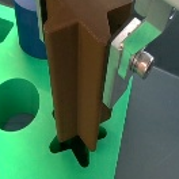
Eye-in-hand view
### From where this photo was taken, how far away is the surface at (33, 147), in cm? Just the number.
19.2

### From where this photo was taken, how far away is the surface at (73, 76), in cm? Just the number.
13.9

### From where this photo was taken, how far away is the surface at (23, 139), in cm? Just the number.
19.5

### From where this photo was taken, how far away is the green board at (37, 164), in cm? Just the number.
18.4

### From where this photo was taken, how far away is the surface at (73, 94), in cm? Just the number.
15.0

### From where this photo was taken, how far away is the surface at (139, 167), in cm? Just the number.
24.9

